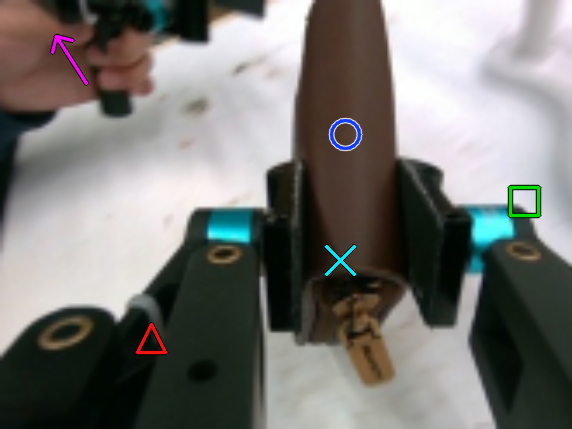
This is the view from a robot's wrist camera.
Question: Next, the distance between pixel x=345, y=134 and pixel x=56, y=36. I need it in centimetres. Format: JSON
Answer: {"estimate_cm": 22.5}

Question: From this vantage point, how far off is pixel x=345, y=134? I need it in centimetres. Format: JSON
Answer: {"estimate_cm": 9.9}

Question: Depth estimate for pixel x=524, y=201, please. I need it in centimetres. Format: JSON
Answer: {"estimate_cm": 18.8}

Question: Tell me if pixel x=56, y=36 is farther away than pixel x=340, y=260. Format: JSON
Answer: {"estimate": true}

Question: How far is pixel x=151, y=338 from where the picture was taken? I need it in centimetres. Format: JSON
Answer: {"estimate_cm": 6.7}

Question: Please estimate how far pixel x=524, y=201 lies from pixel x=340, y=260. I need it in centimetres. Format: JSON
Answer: {"estimate_cm": 15.2}

